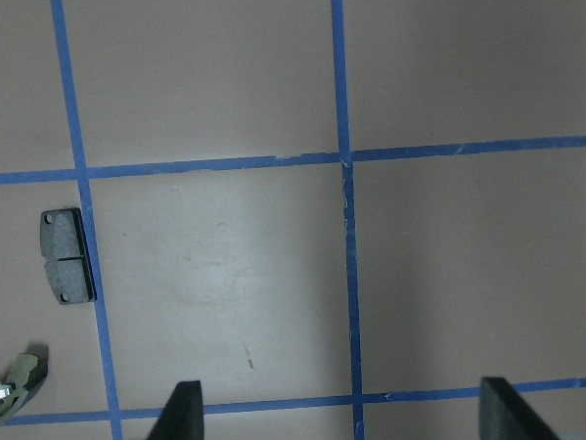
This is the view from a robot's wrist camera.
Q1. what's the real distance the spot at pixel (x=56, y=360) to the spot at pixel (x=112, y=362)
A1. 5.4 centimetres

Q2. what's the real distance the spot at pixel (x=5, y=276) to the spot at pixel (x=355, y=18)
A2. 39.9 centimetres

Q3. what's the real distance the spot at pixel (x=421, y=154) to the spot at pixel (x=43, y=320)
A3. 38.9 centimetres

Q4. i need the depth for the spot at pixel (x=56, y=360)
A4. 44.4 centimetres

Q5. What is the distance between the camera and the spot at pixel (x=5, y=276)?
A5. 43.1 centimetres

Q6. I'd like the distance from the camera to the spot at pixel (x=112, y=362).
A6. 44.4 centimetres

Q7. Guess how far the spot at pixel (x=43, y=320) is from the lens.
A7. 43.7 centimetres

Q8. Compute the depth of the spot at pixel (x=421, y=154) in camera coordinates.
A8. 41.1 centimetres

